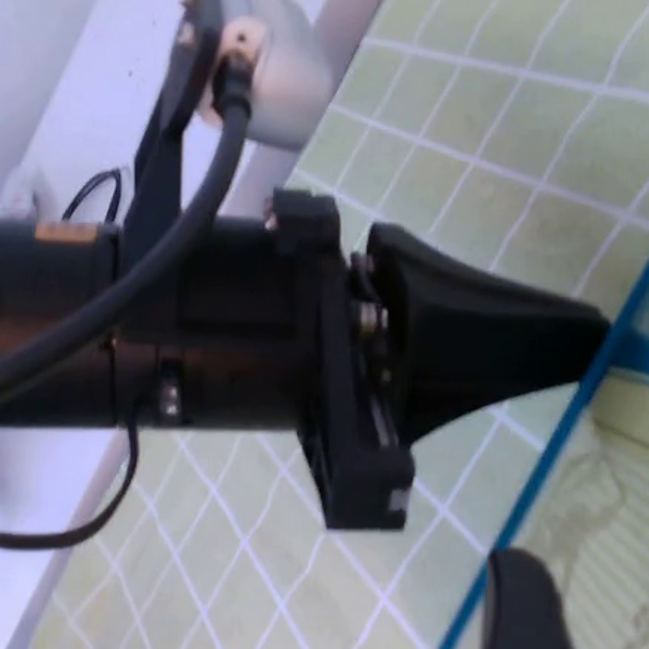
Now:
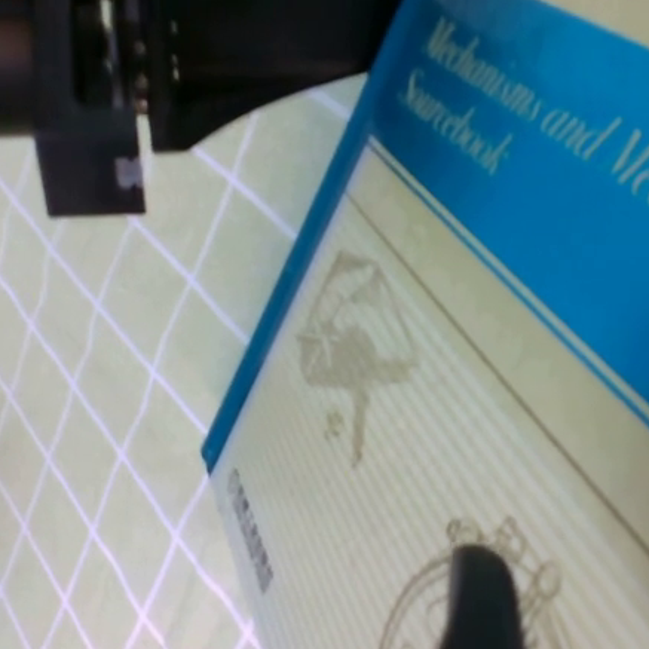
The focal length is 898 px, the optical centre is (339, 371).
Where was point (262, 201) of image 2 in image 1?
[536, 439]
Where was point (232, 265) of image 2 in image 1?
[494, 497]
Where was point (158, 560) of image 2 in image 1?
out of view
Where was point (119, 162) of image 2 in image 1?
moved
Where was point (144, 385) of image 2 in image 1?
[369, 612]
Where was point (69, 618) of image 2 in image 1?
out of view
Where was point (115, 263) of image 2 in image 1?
hidden
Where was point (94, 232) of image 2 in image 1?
hidden
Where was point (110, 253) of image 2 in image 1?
hidden
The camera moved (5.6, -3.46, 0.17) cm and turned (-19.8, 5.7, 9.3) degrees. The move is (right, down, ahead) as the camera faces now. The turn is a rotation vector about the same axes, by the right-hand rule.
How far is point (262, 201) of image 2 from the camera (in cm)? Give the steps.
Match in image 1: (536, 439)
Lens distortion: small
Without the rotation = (536, 439) rotated by (19.8, -5.7, -9.3) degrees = (432, 98)
Parallax in x = 432 - 262 = 170 px
Pixels from centre = 432 - 339 = 93 px
Depth = (focal length * move right - pixels from centre * move ahead) / parallax = (898 * 5.6 - 93 * 0.17) / 170 = (5028.8 - 15.81) / 170 = 5012.99 / 170 = 29.5 cm
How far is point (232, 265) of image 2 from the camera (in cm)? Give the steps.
Match in image 1: (494, 497)
Lens distortion: small
Without the rotation = (494, 497) rotated by (19.8, -5.7, -9.3) degrees = (397, 165)
Parallax in x = 397 - 232 = 165 px
Pixels from centre = 397 - 339 = 58 px
Depth = (focal length * move right - pixels from centre * move ahead) / parallax = (898 * 5.6 - 58 * 0.17) / 165 = (5028.8 - 9.86) / 165 = 5018.94 / 165 = 30.4 cm
